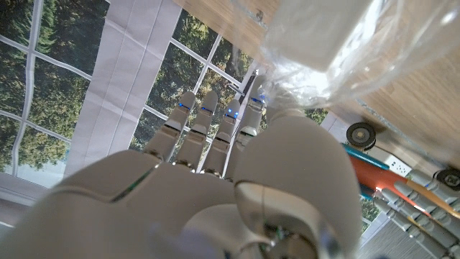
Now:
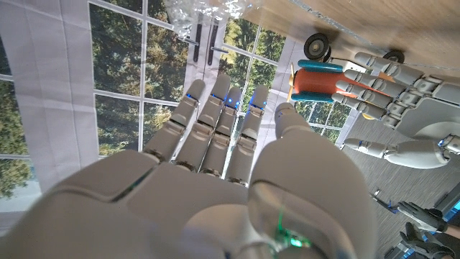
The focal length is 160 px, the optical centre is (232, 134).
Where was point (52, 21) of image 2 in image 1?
[137, 48]
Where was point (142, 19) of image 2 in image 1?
[205, 63]
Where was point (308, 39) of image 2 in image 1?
[353, 125]
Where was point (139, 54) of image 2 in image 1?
[192, 88]
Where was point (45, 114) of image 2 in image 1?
[99, 112]
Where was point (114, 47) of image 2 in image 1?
[175, 77]
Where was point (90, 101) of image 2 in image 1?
[138, 112]
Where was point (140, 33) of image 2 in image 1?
[199, 73]
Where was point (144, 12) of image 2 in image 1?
[208, 59]
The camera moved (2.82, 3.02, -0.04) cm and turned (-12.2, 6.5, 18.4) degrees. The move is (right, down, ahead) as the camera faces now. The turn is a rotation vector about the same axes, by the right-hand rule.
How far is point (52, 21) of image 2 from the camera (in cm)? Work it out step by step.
In image 1: (137, 48)
Lens distortion: small, but non-square pixels can throw off triangulation
Depth by eye ≈ 36.1 cm
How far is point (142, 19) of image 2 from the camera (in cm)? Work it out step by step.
In image 1: (205, 63)
Lens distortion: small, but non-square pixels can throw off triangulation
Depth by eye ≈ 41.2 cm
